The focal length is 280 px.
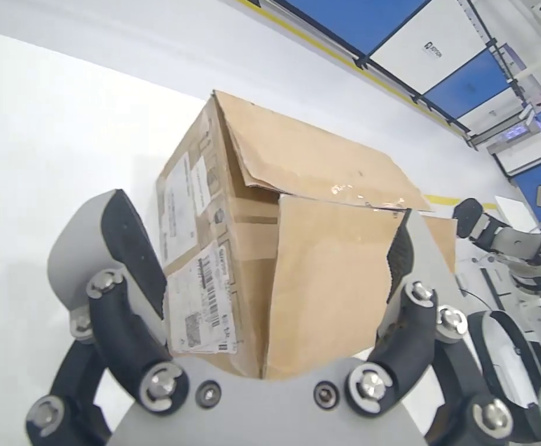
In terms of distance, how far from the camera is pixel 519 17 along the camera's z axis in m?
4.10

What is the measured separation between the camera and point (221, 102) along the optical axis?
24.6 centimetres

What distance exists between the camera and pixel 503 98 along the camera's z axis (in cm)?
394.7

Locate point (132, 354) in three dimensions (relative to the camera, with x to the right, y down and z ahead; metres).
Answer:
(-0.034, 0.033, 0.070)

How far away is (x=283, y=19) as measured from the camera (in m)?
2.21

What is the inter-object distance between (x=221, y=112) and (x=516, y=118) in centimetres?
599.8

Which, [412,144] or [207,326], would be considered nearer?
[207,326]

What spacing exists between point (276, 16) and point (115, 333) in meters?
2.73

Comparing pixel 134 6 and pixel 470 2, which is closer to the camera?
pixel 134 6

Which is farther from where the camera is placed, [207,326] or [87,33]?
[87,33]

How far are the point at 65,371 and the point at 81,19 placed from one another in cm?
152.6

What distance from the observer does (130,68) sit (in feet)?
3.70

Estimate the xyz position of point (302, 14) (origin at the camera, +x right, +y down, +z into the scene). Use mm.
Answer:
(276, -1777, 2210)

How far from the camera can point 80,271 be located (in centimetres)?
8.8

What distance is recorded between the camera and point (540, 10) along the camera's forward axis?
3.86 meters

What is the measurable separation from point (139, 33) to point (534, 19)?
6.24 meters

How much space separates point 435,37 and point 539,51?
324.1 centimetres

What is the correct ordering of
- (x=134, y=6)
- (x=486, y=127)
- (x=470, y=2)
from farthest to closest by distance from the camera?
(x=486, y=127) > (x=470, y=2) > (x=134, y=6)

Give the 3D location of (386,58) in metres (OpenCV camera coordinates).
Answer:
(1.274, -1.803, 2.891)

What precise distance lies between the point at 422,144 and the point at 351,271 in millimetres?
3531

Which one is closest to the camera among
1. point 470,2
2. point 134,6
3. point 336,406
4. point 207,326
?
point 336,406

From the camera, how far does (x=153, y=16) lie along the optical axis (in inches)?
52.02

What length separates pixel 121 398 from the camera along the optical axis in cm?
26.0
